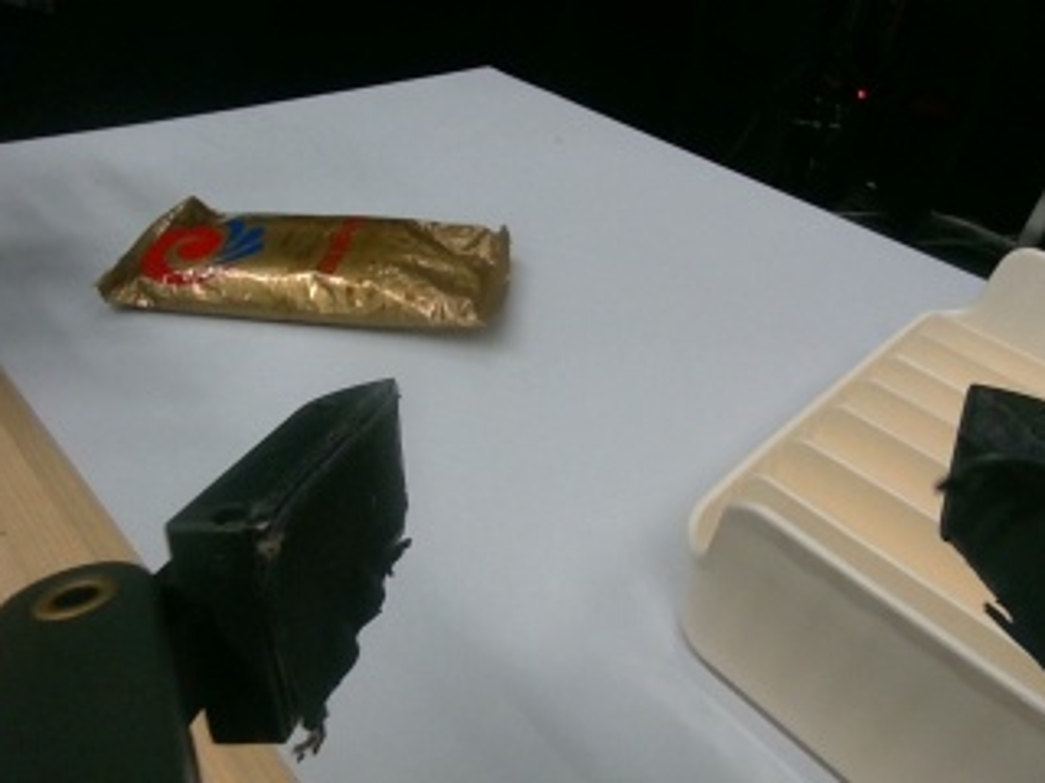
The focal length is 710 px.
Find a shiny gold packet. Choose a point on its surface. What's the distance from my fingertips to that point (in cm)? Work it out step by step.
Where the fingertips would meet: at (659, 432), depth ≈ 11.2 cm
Shiny gold packet: at (285, 269), depth ≈ 35.6 cm
Forward = object depth - fingertip depth = 35.6 - 11.2 = 24.4 cm
Right of the fingertips ≈ -16.8 cm
Down from the fingertips ≈ -6.8 cm
Straight-line distance = √(forward² + right² + down²) = √(24.4² + (-16.8)² + (-6.8)²) = 30.4 cm
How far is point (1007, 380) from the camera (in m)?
0.30
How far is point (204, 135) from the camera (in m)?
0.53
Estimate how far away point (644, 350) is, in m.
0.38
